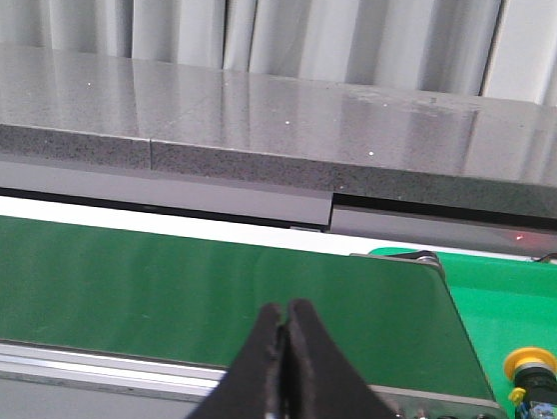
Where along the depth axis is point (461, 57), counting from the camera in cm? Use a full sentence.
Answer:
The image puts point (461, 57) at a depth of 109.8 cm.
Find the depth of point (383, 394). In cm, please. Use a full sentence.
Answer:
The range from the camera to point (383, 394) is 27.3 cm.
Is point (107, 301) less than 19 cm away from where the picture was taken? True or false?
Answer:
false
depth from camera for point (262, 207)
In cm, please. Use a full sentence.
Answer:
By my estimate, point (262, 207) is 60.9 cm from the camera.
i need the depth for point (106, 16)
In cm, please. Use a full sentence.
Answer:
Along the camera's viewing axis, point (106, 16) is 110.3 cm out.
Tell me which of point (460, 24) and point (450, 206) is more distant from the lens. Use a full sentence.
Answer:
Of point (460, 24) and point (450, 206), the one with the larger depth is point (460, 24).
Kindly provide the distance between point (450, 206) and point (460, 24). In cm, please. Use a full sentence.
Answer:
The actual distance between point (450, 206) and point (460, 24) is close to 67.5 cm.
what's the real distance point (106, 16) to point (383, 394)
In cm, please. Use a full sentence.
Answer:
The distance separating point (106, 16) and point (383, 394) is roughly 108.0 cm.
